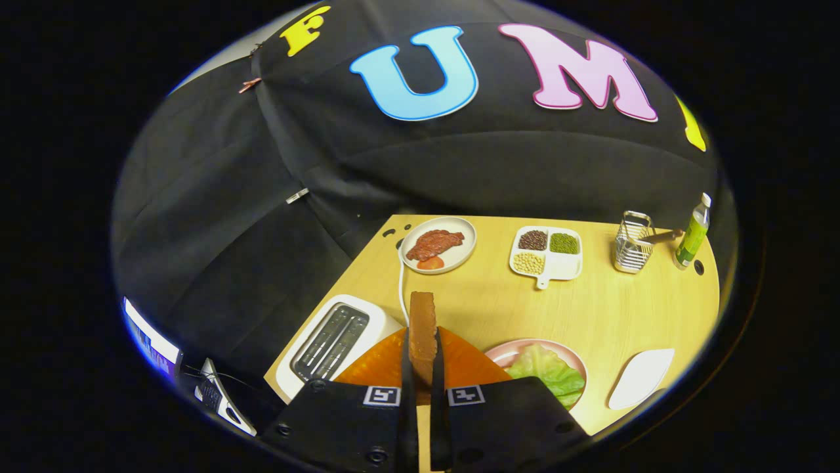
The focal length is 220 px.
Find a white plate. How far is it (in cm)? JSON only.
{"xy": [453, 224], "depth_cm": 63.5}
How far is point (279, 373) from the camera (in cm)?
21.0
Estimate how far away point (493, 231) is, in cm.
59.0
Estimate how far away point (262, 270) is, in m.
0.710
